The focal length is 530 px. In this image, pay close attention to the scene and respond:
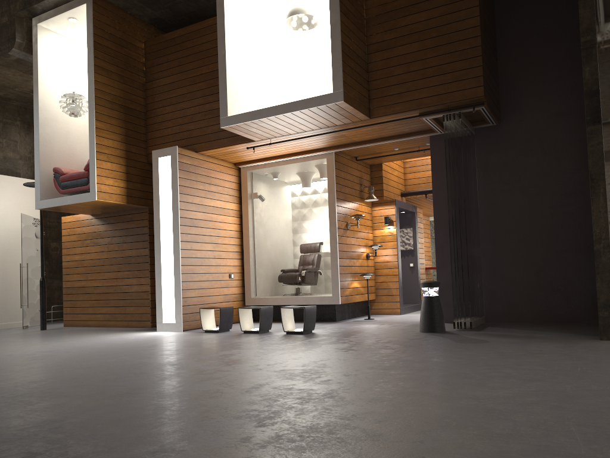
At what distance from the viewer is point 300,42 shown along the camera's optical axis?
916 centimetres

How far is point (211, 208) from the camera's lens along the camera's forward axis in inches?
374

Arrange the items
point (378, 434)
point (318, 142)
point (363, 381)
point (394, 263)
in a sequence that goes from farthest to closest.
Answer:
point (394, 263) > point (318, 142) > point (363, 381) > point (378, 434)

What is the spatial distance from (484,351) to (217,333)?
4.34 meters

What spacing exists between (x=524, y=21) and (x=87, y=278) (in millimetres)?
8992

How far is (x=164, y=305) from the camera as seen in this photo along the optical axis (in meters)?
8.86

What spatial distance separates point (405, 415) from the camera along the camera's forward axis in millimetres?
2922

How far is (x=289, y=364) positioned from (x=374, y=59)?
488 centimetres

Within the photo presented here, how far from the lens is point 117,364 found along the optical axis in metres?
5.32

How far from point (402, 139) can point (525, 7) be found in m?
2.62

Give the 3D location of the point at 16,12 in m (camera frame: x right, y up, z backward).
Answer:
(-5.17, 4.36, -9.47)

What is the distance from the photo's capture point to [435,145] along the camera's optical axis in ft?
28.2

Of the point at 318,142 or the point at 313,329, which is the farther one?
the point at 318,142

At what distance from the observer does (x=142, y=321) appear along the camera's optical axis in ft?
32.0

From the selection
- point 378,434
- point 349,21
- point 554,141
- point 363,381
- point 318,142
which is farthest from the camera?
point 318,142

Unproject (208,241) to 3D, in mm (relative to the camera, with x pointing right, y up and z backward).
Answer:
(-1718, 241, -9364)

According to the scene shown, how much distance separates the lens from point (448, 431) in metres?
2.60

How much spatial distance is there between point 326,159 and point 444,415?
23.4ft

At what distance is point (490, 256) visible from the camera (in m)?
8.15

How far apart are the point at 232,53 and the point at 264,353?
15.5 feet

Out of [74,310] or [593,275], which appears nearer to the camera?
[593,275]

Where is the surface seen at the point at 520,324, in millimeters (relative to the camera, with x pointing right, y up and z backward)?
(3173, -1009, -7753)

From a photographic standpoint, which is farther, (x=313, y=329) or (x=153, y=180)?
(x=153, y=180)
